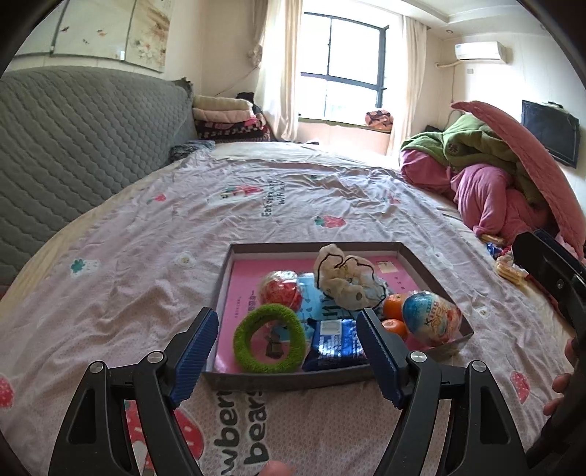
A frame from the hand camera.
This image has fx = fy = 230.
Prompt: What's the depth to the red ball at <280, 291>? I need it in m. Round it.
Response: 0.24

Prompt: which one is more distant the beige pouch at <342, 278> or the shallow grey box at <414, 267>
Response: shallow grey box

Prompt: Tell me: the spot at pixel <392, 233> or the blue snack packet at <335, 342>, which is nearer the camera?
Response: blue snack packet at <335, 342>

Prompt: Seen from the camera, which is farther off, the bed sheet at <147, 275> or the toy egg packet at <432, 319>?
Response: bed sheet

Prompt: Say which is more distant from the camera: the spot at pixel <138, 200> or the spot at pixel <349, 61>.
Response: spot at pixel <349, 61>

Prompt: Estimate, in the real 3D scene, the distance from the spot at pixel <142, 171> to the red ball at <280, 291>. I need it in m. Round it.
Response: 1.00

